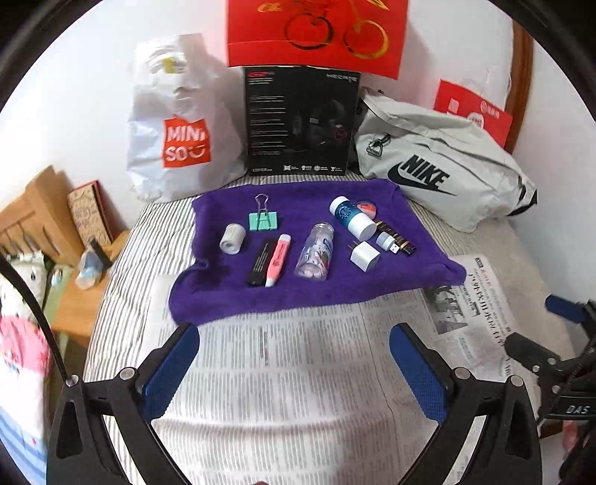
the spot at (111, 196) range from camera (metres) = 0.518
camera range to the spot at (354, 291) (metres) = 0.257
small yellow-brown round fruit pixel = No small yellow-brown round fruit visible
